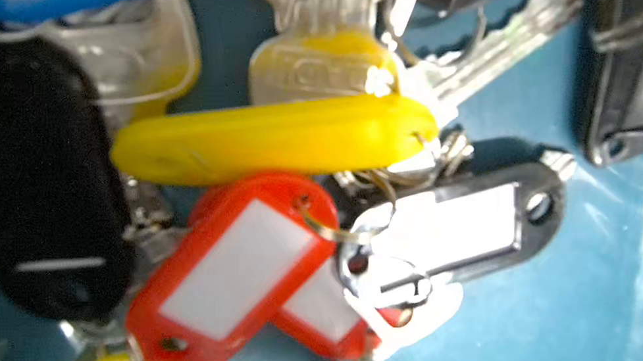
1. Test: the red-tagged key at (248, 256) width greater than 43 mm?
No.
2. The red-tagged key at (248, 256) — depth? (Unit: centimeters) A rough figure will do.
8 cm.
